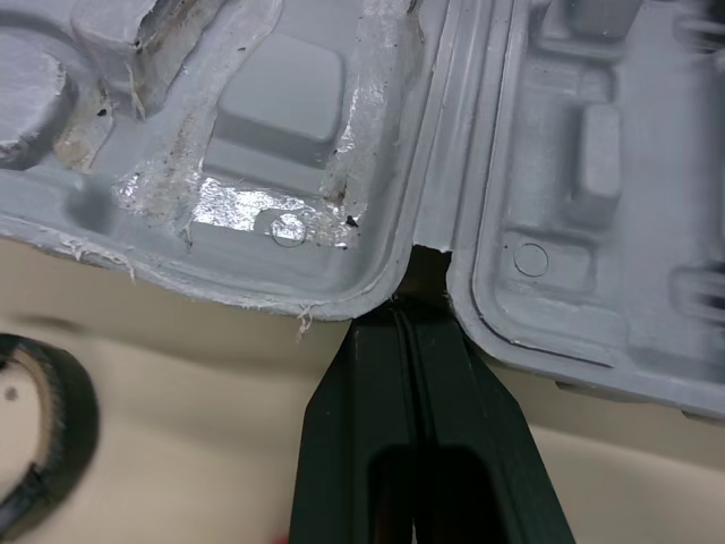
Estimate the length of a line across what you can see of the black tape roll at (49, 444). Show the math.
True span ≈ 3.7 cm
Edges: (49, 346), (49, 512)
Apparent span = 512 - 346 = 166 px
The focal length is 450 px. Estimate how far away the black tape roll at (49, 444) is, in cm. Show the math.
Depth = focal length * true span / apparent span = 450 * 3.7 / 166 = 10.0 cm
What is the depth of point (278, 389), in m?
0.101
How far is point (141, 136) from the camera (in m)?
0.093
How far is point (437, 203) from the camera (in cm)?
8.9
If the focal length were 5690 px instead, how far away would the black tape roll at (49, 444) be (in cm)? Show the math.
Depth = focal length * true span / apparent span = 5690 * 3.7 / 166 = 126.8 cm
